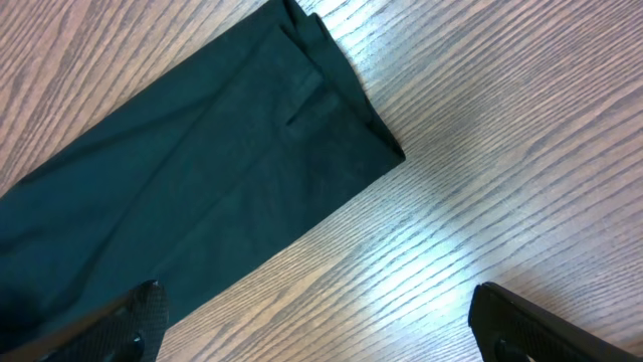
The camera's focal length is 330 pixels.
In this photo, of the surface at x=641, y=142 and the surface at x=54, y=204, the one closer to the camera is the surface at x=641, y=142.
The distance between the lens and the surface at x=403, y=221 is 25.5 cm.
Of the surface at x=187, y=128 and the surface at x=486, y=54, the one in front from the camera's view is the surface at x=486, y=54.
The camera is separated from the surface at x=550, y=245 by 24.3 cm.
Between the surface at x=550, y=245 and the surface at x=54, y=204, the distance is 41.5 cm.
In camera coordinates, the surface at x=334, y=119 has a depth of 22.2 cm.
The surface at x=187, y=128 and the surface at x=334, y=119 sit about 11.7 cm from each other.
